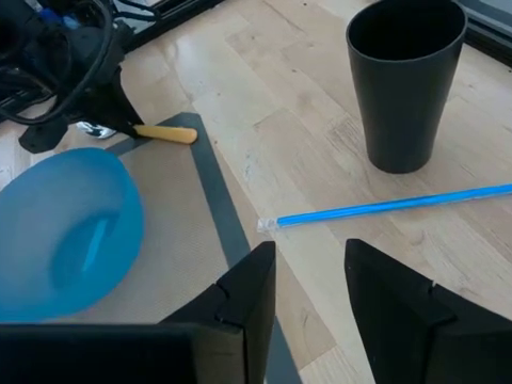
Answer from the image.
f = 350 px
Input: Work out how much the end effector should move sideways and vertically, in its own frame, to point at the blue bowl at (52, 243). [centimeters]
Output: Left: 25.1 cm; down: 12.4 cm.
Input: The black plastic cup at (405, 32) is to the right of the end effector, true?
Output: Yep.
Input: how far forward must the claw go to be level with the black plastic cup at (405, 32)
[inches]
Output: 7.7 in.
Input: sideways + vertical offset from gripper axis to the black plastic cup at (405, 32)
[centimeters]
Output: Right: 8.9 cm; up: 7.9 cm.
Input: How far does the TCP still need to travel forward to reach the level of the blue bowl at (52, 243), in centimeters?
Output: 23.0 cm.
